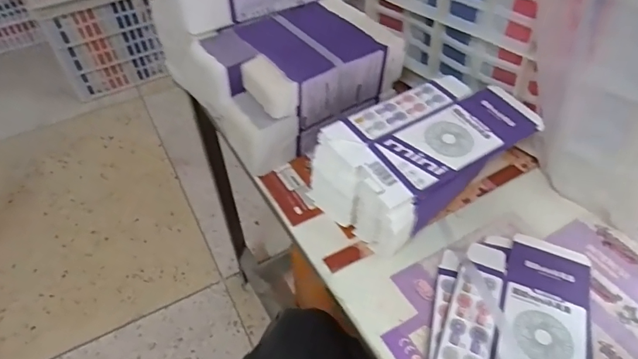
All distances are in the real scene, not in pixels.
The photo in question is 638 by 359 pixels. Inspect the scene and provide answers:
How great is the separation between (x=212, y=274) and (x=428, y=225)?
0.91 meters

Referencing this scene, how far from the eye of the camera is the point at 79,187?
1483 mm

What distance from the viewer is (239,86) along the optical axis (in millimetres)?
534

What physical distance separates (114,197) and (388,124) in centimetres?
125.9

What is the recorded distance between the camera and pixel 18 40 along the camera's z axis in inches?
82.01

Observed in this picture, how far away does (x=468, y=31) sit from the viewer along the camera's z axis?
0.54 m

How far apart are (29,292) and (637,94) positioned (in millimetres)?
1435

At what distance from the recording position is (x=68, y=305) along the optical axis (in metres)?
1.20

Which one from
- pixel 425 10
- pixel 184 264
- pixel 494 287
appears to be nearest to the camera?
pixel 494 287

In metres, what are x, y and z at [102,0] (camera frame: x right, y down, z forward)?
(-0.800, -0.658, 1.609)

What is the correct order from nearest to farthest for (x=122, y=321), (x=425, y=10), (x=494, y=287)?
(x=494, y=287) < (x=425, y=10) < (x=122, y=321)

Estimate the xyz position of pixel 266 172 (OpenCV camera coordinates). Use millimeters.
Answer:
(-67, -9, 561)

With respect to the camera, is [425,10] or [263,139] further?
[425,10]

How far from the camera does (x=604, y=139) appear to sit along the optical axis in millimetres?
455

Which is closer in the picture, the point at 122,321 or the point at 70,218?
the point at 122,321

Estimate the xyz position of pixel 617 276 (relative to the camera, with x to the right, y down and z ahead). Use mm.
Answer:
(302, 98, 457)

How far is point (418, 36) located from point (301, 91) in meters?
0.22

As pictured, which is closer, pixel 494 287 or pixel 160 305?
pixel 494 287

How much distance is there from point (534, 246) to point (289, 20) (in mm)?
404

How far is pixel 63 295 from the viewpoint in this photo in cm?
123.3

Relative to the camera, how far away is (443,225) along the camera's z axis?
1.656ft

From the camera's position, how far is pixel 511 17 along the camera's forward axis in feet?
1.61

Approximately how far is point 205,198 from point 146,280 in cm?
32.1
